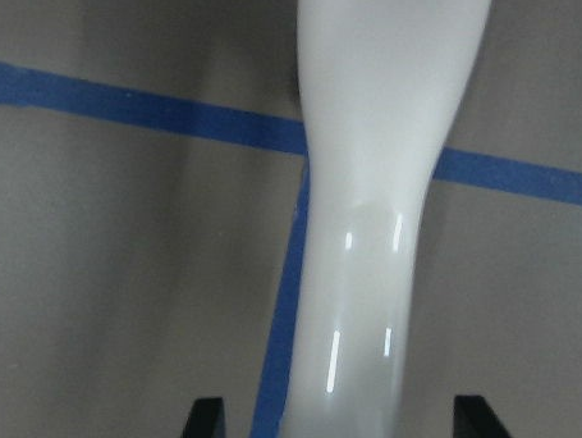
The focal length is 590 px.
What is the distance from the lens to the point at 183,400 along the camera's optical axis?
0.647 feet

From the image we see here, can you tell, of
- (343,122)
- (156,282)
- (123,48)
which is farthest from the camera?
(156,282)

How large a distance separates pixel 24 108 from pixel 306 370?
0.351ft

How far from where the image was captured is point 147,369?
0.633 ft

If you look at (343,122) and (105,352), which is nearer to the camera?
(343,122)

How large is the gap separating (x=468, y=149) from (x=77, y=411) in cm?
15.1

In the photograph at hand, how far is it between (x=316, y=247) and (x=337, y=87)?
34 mm

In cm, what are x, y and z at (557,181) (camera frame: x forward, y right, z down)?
(18.1, 8.2, -1.2)

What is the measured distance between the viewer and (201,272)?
0.184 metres

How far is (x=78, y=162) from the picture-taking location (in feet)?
0.562

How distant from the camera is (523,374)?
0.202 m

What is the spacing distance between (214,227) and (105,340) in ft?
0.168

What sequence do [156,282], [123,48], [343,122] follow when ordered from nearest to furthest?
[343,122]
[123,48]
[156,282]

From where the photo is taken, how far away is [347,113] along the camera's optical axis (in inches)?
4.49

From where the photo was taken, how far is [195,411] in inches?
5.72

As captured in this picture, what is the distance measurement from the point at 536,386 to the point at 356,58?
14.7 centimetres

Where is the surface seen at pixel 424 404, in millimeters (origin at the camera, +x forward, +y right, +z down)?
(203, 46, 63)

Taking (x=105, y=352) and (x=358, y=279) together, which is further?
(x=105, y=352)

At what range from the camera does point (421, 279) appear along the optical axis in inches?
7.43

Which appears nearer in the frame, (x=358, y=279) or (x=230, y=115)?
(x=358, y=279)

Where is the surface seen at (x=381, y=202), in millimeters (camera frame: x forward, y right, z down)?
(118, 18, -3)

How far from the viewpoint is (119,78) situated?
16.5 cm

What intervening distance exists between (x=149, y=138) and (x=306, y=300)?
73 mm
